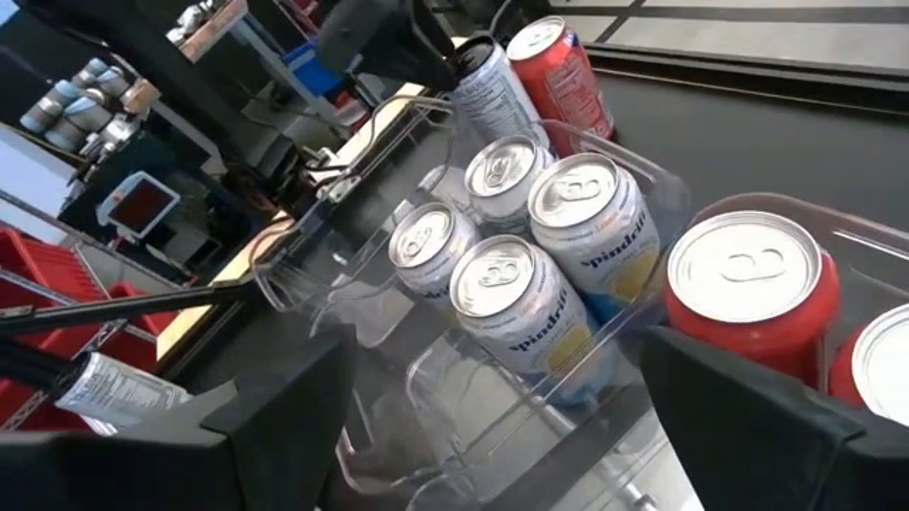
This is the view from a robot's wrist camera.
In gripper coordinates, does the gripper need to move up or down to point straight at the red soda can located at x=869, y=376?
Go down.
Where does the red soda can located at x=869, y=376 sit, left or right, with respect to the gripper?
Pretty sure it's right.
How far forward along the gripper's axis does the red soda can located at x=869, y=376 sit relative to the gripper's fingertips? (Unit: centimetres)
That'd be 2.6 centimetres.
